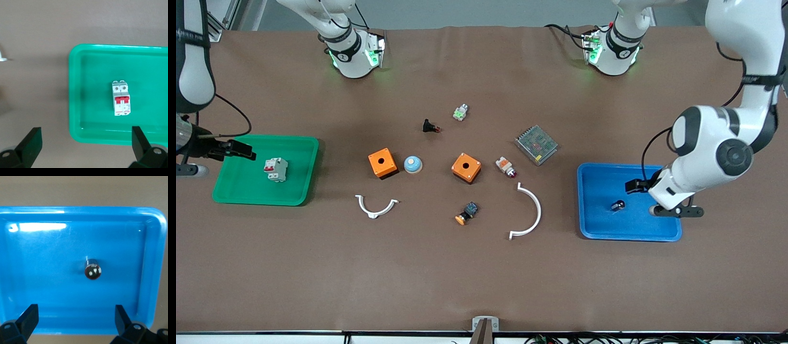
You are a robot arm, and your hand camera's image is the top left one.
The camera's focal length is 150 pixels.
(1) How far in front of the tool tip does the breaker at pixel [121, 104] sit along the gripper's pointing direction, ignoring sideways offset?
Solution: approximately 17.7 cm
(2) quick check: the breaker at pixel [121, 104] left or right of the tool tip
Solution: right
